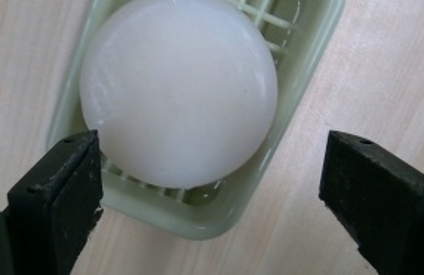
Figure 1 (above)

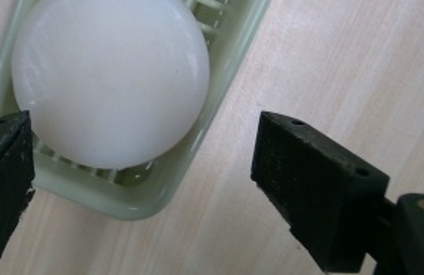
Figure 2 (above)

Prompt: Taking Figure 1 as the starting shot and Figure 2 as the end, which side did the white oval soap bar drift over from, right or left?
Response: right

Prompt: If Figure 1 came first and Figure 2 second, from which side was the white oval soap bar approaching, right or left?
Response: right

